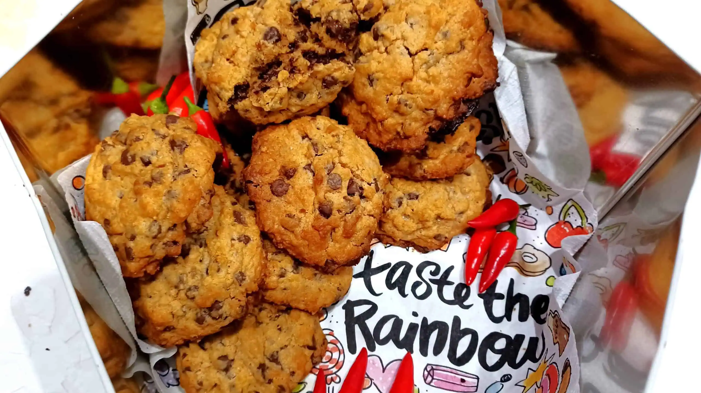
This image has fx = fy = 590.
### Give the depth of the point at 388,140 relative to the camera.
approximately 21.4 centimeters

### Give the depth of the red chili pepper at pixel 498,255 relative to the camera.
approximately 24.7 centimeters

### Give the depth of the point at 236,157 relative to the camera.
approximately 23.8 centimeters

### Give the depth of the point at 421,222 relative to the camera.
approximately 24.2 centimeters

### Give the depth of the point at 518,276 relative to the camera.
approximately 25.1 centimeters

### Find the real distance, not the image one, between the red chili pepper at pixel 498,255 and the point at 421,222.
approximately 3.6 centimeters

